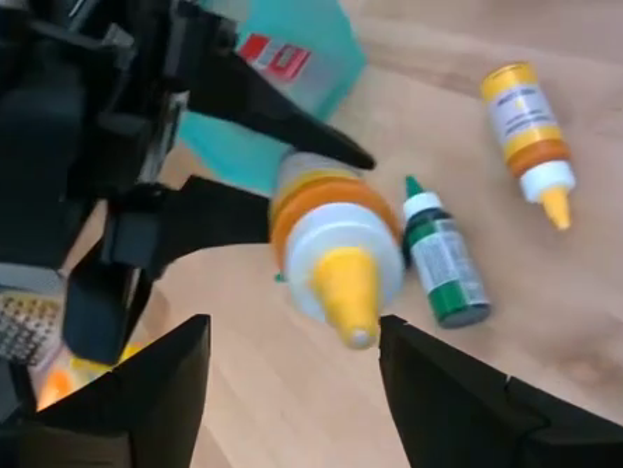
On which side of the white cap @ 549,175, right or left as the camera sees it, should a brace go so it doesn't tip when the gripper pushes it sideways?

right

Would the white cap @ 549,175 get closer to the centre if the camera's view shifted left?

no

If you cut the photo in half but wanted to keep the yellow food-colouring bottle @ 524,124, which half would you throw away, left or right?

left

